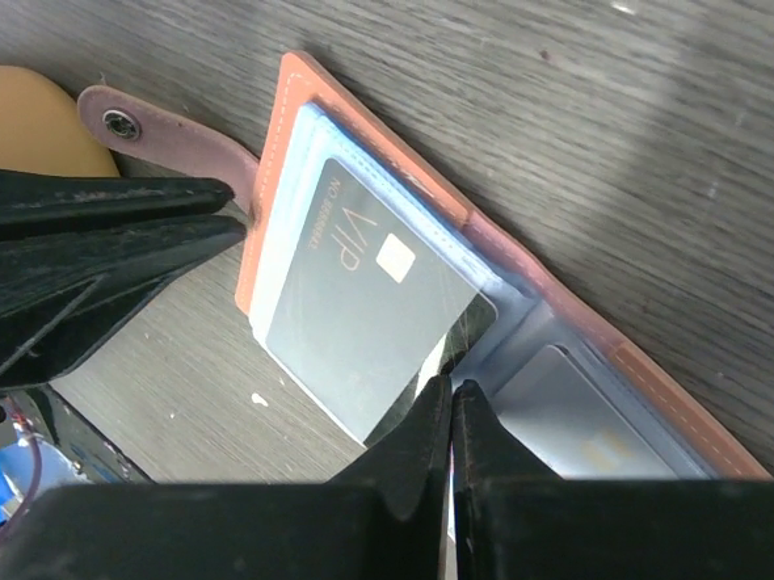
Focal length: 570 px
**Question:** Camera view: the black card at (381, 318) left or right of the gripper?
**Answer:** left

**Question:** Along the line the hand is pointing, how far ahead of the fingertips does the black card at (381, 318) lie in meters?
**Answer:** 0.014

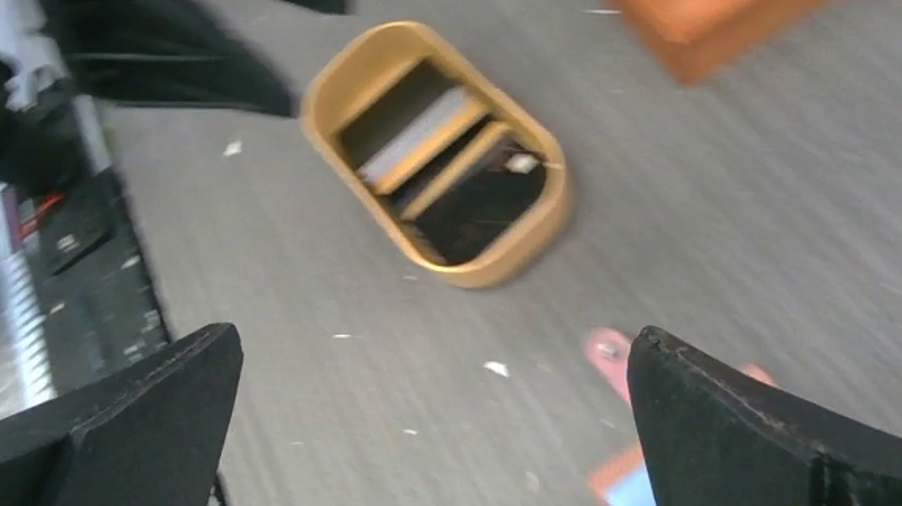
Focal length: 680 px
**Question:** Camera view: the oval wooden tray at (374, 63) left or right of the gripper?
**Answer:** left

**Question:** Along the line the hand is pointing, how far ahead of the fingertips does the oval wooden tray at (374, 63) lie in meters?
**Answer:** 0.309

